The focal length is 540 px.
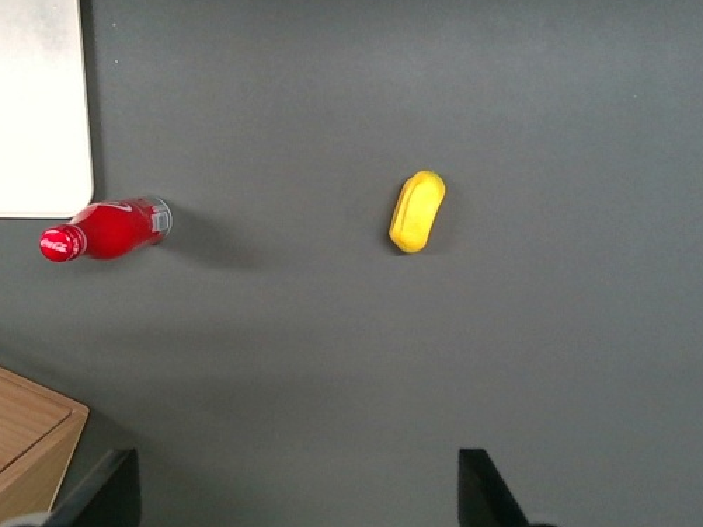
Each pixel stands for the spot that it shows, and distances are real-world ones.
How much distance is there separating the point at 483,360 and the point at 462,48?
0.333 meters

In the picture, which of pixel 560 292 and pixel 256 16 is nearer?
pixel 256 16

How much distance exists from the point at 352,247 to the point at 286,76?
19.0cm

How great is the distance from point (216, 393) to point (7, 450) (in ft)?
0.696

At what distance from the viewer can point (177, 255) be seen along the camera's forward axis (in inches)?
22.99

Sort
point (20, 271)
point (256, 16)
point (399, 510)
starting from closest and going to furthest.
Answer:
point (256, 16), point (20, 271), point (399, 510)

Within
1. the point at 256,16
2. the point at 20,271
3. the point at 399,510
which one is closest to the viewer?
the point at 256,16

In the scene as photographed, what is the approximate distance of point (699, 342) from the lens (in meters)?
0.610

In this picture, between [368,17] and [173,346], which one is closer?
[368,17]

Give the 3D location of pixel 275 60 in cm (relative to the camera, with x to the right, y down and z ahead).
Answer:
(-7.8, -20.7, 55.1)

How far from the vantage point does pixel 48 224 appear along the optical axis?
577 mm

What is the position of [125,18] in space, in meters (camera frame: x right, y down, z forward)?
(-0.230, -0.250, 0.541)

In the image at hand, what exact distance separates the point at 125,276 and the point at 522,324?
0.442 metres

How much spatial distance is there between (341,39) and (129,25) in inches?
8.53

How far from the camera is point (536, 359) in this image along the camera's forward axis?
2.003ft

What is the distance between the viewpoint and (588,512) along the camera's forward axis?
644 mm

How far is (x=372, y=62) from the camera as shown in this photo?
0.553 m

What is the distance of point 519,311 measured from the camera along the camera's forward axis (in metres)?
0.601

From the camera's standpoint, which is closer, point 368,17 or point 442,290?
point 368,17

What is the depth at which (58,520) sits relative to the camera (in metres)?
0.104

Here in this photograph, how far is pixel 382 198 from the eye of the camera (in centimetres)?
57.7

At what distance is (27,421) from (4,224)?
0.215m

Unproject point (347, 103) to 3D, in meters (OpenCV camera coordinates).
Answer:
(-0.005, -0.165, 0.560)
